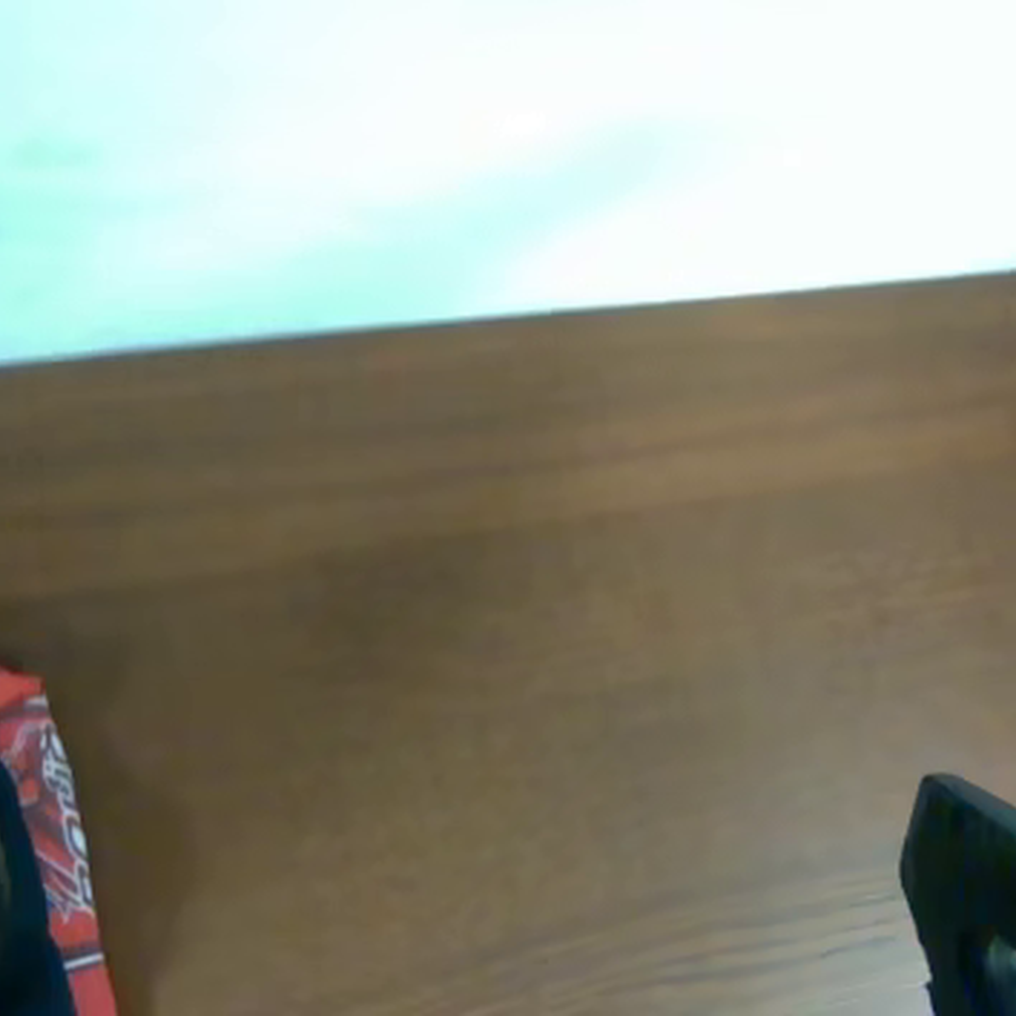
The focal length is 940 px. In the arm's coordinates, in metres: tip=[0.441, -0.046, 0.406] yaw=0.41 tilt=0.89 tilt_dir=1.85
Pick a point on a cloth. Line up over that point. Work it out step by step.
Cloth: at (10, 701)
Where the gripper would land: (330, 904)
Offset right in the picture: about -0.162 m
Offset up in the picture: about 0.089 m
Picture right, in the arm's axes = (cos(yaw), sin(yaw)) = (cos(0.41), sin(0.41)) = (0.917, 0.399)
Picture up, in the arm's axes = (-sin(yaw), cos(yaw)) = (-0.399, 0.917)
Move = offset right * picture right + offset up * picture up = -0.162 * (0.917, 0.399) + 0.089 * (-0.399, 0.917) = (-0.184, 0.017) m
Goal = tip + move = (0.441, -0.046) + (-0.184, 0.017) = (0.257, -0.029) m
Length of the move = sqrt((-0.184)^2 + 0.017^2) = 0.185 m
Already lined up (within 0.02 m)? 0.185 >= 0.02, so no
